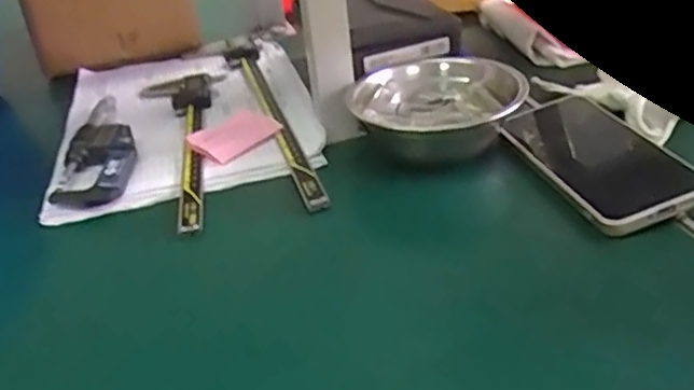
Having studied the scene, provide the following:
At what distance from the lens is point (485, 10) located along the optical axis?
2.410ft

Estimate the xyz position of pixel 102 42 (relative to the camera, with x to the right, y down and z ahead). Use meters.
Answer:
(-0.253, -0.158, 0.729)

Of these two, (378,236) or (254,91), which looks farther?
(254,91)

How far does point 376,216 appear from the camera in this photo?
526mm

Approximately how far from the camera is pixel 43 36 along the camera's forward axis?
705 millimetres

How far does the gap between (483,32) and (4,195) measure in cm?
48.3

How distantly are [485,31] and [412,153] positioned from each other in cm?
29.1

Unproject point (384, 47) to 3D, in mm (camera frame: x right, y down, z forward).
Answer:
(30, -118, 561)

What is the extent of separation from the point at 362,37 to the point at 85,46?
32.9cm

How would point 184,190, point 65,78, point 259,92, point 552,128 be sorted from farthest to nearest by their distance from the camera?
point 552,128, point 65,78, point 259,92, point 184,190

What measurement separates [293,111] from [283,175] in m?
0.092

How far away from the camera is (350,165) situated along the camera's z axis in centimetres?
54.1

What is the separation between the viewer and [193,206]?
1.615ft

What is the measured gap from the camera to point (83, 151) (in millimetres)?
558

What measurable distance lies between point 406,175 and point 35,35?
43.2 centimetres

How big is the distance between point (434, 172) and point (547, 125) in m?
0.520

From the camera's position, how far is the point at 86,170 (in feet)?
1.804

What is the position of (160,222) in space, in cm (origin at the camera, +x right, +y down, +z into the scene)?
(-13.8, 2.0, 51.8)

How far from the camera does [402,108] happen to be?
0.530 metres

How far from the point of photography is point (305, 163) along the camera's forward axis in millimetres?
523

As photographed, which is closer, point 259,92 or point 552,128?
point 259,92

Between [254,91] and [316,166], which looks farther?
[254,91]

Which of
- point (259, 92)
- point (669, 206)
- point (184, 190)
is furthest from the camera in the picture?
point (259, 92)
